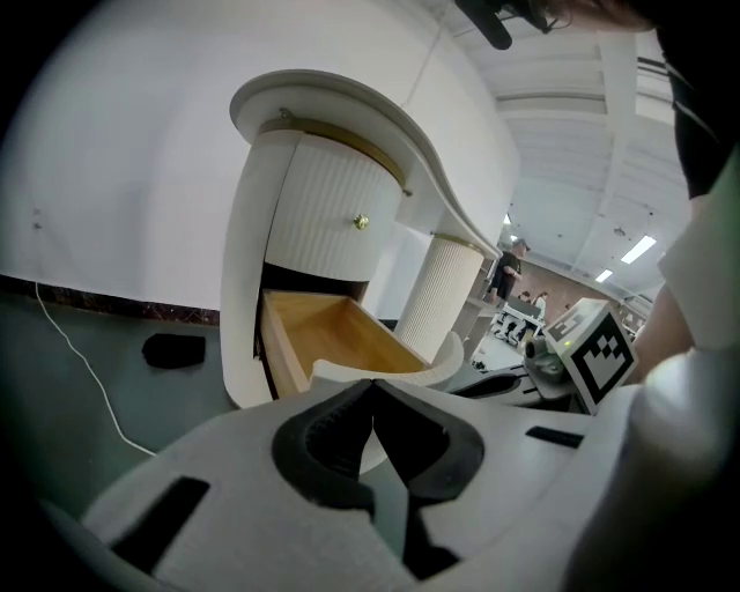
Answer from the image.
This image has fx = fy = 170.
Compute the depth of point (241,349) in camera coordinates. Point (241,349) lies at roughly 33.8 centimeters from the camera.
Report the depth value at the white ribbed dressing table at (330,198). The white ribbed dressing table at (330,198) appears at a camera distance of 25.9 centimeters.
Looking at this photo, what's the depth of point (448,146)? The depth of point (448,146) is 94.8 centimeters.
How far back from the lens is point (249,276)? Point (249,276) lies at roughly 28.6 centimeters from the camera.
Kindly provide the distance between the white ribbed dressing table at (330,198) and point (249,276). Taking depth into account, the white ribbed dressing table at (330,198) and point (249,276) are 20.4 centimeters apart.
Tell me the distance between the camera and point (276,251). Point (276,251) is at a depth of 26.9 centimeters.
